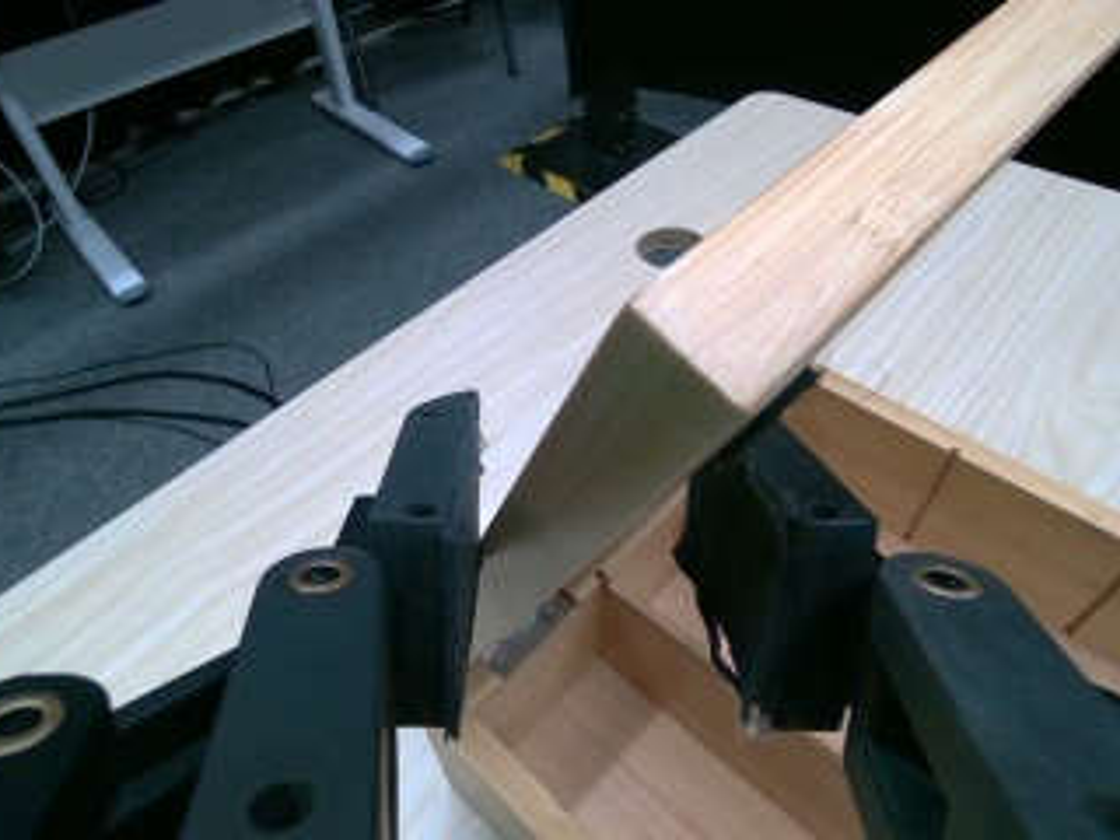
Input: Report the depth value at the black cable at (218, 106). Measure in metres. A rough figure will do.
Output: Looks like 2.20 m.
